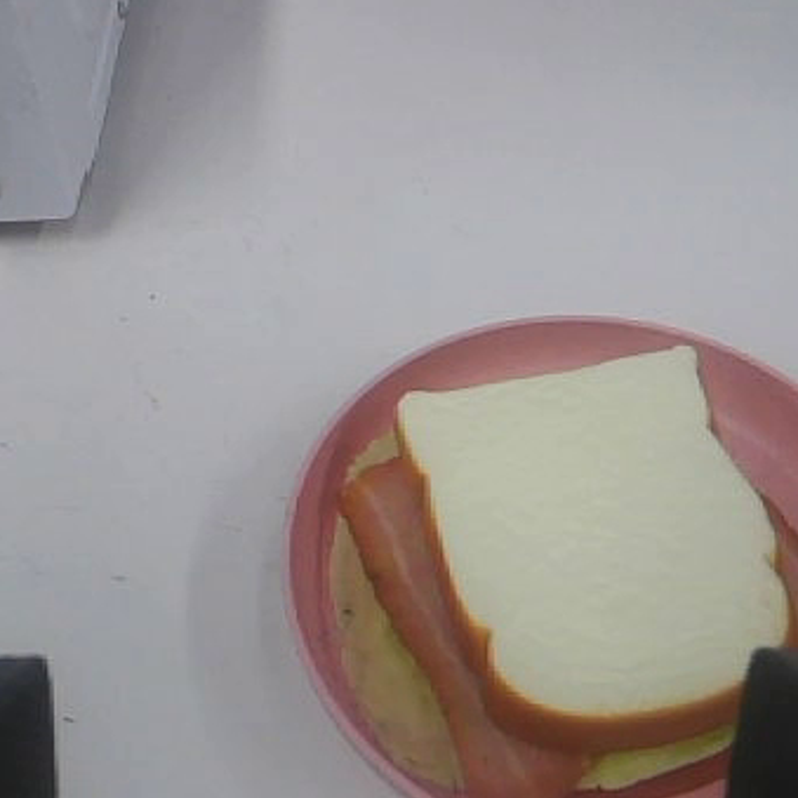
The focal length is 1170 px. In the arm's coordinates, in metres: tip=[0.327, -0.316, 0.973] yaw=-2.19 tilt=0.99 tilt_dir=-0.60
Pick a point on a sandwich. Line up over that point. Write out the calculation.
Sandwich: pixel (596, 561)
Going straight down, the gripper lands: below the image
Offset right in the image ≈ 0.062 m
Offset up in the image ≈ 0.132 m
Image right, in the arm's axes = (cos(yaw), sin(yaw)) = (cos(-2.19), sin(-2.19)) = (-0.580, -0.814)
Image up, in the arm's axes = (-sin(yaw), cos(yaw)) = (0.814, -0.580)
Move = offset right × image right + offset up × image up = 0.062 × (-0.580, -0.814) + 0.132 × (0.814, -0.580) = (0.071, -0.127) m
Target = tip + move = (0.327, -0.316) + (0.071, -0.127) = (0.398, -0.443) m
Length of the move = √(0.071² + (-0.127)²) = 0.145 m
Lined up before the move (within 0.02 m)? 0.145 ≥ 0.02, so no
